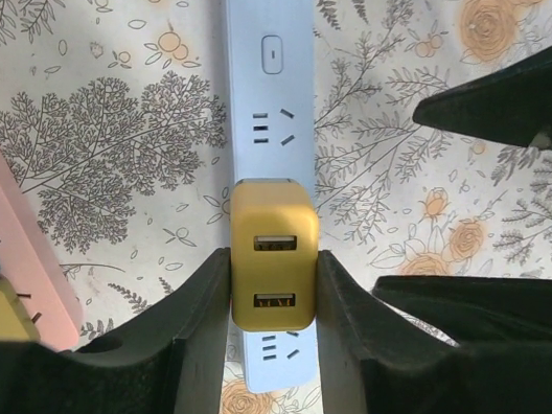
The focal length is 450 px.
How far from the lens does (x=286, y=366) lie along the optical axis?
0.879 ft

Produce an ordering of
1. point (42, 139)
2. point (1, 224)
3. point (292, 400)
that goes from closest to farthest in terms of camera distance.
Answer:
point (1, 224)
point (42, 139)
point (292, 400)

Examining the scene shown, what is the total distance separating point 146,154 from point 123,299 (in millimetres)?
86

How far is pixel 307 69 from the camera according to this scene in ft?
0.749

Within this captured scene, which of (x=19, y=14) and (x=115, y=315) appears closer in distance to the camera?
(x=19, y=14)

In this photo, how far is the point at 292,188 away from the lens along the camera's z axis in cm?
14.5

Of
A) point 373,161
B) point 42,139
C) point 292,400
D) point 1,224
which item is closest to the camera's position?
point 1,224

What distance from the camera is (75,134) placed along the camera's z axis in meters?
0.234

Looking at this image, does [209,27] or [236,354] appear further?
[236,354]

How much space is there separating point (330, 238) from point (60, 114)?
0.170 meters

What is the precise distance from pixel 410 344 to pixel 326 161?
0.672ft

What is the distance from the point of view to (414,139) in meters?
0.283

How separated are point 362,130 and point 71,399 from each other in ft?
0.832

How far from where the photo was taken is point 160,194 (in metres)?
0.253

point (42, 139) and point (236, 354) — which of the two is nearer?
point (42, 139)

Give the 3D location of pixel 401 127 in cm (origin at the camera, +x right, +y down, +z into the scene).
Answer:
(7.9, -5.0, 27.9)

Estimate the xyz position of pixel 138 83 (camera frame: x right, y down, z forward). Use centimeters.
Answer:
(-7.2, -6.5, 23.6)

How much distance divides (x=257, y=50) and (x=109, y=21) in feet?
0.254

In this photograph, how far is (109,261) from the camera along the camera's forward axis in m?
0.255

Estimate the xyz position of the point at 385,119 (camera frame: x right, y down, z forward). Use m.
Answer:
(0.067, -0.054, 0.275)

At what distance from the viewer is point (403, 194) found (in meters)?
0.291

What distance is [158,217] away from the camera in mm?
255

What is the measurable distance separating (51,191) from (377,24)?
205 mm
